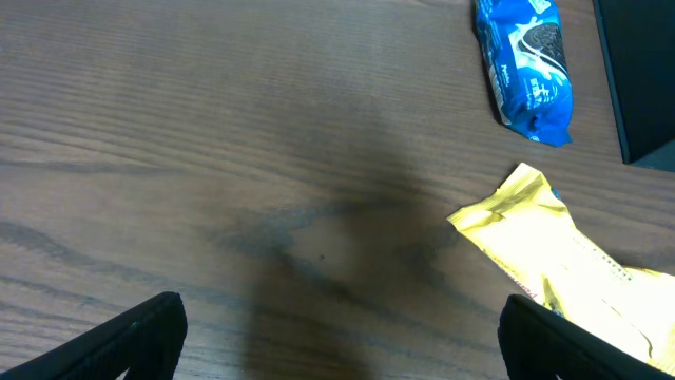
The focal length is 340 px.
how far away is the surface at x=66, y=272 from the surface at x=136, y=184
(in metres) 0.061 m
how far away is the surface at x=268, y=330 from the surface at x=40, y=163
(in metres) 0.182 m
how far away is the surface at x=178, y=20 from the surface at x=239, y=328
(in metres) 0.238 m
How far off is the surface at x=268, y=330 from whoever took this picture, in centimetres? 18.4 cm
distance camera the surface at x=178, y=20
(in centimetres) 26.9 cm
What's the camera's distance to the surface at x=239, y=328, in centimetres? 18.4 cm
